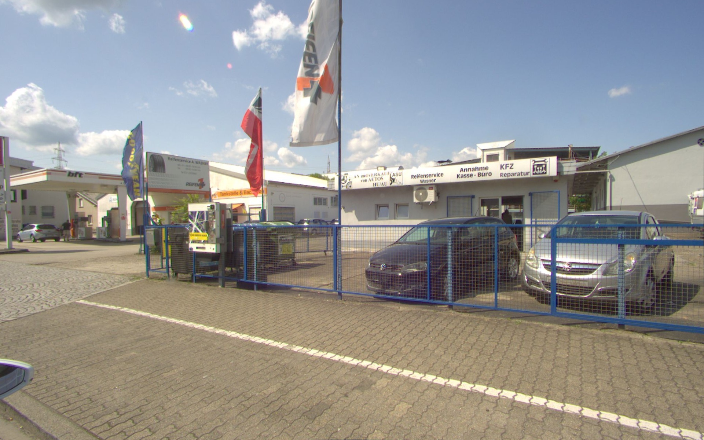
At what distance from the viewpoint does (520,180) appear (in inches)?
524

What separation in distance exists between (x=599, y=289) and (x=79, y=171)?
3078cm

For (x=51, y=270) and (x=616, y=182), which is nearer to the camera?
(x=51, y=270)

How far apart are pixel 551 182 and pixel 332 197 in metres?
27.2

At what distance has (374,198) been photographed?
1645 centimetres

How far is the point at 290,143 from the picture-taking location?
593 cm

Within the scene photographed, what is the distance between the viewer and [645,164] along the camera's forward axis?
26.6m

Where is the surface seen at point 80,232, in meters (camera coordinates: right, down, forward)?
(-23.93, 0.48, 31.61)

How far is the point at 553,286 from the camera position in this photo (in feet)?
18.5

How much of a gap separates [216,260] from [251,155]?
6309 mm

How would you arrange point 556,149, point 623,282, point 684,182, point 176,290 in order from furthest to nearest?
point 556,149 > point 684,182 > point 176,290 > point 623,282

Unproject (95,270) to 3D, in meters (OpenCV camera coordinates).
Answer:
(-7.75, 1.27, 10.86)

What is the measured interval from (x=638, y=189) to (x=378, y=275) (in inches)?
1170

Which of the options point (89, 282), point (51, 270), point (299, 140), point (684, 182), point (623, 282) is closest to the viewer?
point (623, 282)

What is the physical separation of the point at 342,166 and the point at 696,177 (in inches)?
1210

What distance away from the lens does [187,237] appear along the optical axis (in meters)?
8.67

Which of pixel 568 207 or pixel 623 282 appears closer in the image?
pixel 623 282

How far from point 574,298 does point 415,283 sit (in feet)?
7.51

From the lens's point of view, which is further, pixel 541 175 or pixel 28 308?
pixel 541 175

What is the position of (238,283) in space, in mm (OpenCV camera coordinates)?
(-2515, 1204, 7917)

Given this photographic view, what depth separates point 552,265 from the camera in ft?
15.6

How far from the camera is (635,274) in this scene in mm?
4918

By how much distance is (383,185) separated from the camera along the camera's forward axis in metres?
15.4
